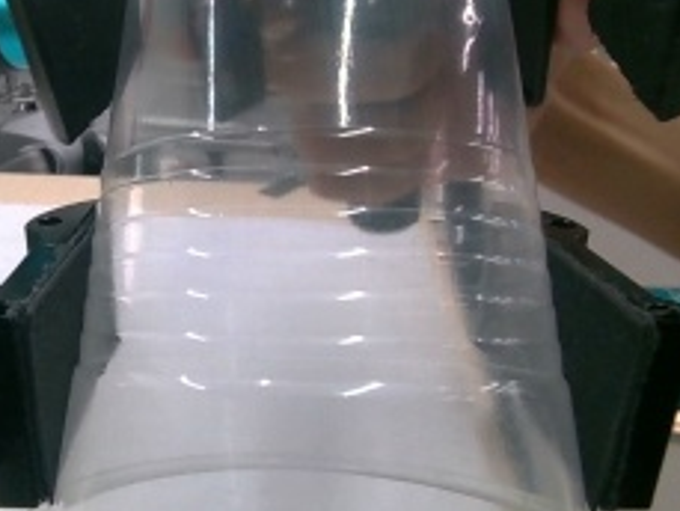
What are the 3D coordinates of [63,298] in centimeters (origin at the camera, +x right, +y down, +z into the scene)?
(-3.6, 0.6, 7.9)

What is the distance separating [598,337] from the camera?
0.087 m

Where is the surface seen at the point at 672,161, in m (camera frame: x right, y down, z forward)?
(0.136, -0.039, 0.289)

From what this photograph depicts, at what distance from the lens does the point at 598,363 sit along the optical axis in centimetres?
8.7

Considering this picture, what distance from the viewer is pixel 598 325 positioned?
0.087 m

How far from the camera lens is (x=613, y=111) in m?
0.279

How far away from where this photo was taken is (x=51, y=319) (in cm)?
7.6

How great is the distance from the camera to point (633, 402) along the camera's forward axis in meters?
0.084

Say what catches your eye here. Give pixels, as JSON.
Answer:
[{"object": "clear plastic cup", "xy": [325, 331]}]

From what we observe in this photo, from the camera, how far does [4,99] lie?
110.36 inches

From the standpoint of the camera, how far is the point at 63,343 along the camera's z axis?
7.9cm
